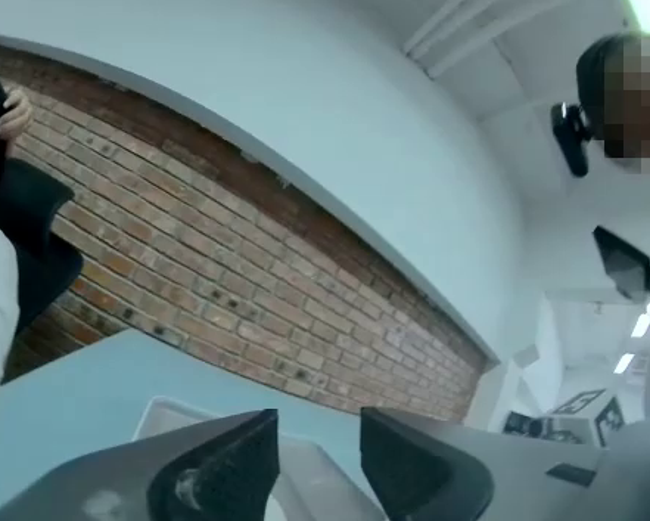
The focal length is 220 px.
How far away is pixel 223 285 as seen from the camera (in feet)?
2.228

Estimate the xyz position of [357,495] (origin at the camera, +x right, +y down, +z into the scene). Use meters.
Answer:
(0.053, 0.340, 0.216)

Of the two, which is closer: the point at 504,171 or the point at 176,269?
the point at 176,269

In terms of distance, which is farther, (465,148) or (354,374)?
(465,148)

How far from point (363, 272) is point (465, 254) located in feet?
2.152

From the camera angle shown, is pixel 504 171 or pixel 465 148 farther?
pixel 504 171

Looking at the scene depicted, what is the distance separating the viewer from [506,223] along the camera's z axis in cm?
154.7

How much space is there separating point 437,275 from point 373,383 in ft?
1.934

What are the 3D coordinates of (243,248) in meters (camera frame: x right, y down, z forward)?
(-0.273, -0.045, 0.733)

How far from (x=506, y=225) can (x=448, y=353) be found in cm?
114.9

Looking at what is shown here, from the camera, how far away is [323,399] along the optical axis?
0.779m

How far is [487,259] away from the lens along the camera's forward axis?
1299 millimetres

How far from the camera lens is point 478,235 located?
1.265 meters

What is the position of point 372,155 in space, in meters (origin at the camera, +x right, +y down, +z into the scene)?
(0.192, -0.434, 0.894)

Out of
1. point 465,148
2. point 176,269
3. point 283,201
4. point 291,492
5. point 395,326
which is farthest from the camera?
point 465,148

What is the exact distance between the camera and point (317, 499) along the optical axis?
0.184 m

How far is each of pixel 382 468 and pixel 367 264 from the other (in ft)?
3.072

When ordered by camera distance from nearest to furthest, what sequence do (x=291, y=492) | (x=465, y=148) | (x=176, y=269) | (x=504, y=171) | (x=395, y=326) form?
(x=291, y=492), (x=176, y=269), (x=395, y=326), (x=465, y=148), (x=504, y=171)

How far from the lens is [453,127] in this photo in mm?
1296

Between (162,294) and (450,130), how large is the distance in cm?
173.0

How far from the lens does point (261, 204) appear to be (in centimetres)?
78.7

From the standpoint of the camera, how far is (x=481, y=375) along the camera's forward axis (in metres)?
1.414

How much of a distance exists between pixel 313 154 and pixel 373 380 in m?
0.965
